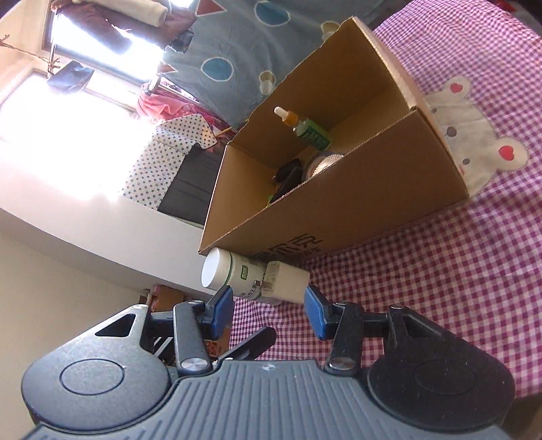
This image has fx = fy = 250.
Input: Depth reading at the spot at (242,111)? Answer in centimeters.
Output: 164.6 cm.
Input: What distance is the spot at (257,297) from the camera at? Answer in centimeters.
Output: 29.0 cm.
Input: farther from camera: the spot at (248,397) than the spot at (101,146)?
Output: No.
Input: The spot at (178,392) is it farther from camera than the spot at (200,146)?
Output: No.
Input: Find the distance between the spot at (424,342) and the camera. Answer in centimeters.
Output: 6.0 cm.
